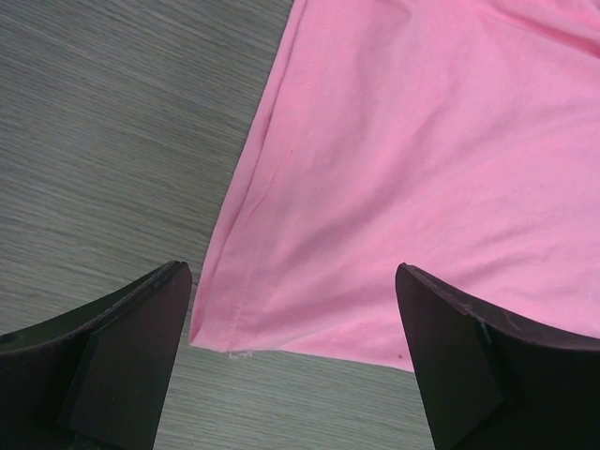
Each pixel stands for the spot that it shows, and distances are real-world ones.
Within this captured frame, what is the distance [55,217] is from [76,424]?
163 mm

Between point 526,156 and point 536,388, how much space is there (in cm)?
24.0

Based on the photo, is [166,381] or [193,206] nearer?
[166,381]

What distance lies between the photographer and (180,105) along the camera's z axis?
209 millimetres

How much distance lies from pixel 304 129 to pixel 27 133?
152 mm

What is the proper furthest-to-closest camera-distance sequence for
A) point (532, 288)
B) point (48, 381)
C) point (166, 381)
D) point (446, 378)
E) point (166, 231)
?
point (532, 288) > point (166, 231) > point (166, 381) > point (446, 378) > point (48, 381)

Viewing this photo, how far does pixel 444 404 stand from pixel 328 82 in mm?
187

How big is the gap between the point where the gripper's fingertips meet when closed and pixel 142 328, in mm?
63

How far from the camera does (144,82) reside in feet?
0.672

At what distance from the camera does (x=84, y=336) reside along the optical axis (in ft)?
0.251

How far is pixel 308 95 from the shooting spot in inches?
8.78

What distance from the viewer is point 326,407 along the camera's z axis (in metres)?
0.242

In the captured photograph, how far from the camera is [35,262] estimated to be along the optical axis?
201mm

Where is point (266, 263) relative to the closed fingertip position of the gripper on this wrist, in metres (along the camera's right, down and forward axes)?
(-0.017, 0.004, 0.075)

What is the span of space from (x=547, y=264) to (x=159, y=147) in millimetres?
278

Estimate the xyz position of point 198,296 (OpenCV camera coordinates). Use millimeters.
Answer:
(-61, 41, 218)

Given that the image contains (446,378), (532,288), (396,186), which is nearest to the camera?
(446,378)

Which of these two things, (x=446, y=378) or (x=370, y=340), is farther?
(x=370, y=340)

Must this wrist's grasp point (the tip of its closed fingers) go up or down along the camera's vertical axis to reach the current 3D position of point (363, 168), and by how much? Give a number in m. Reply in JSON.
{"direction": "up", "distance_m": 0.056}

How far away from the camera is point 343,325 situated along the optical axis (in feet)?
0.781

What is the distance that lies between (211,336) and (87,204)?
0.331ft

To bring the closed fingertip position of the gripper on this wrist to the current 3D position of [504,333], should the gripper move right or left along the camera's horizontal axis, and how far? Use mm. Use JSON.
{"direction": "right", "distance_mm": 46}

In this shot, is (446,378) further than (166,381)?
No

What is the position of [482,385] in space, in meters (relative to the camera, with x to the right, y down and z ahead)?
(0.040, 0.035, 0.081)

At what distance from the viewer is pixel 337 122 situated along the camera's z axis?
22.8 centimetres

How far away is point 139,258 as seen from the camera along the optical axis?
21.1 cm

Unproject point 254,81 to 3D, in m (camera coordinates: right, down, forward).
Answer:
(-0.027, -0.086, 0.217)
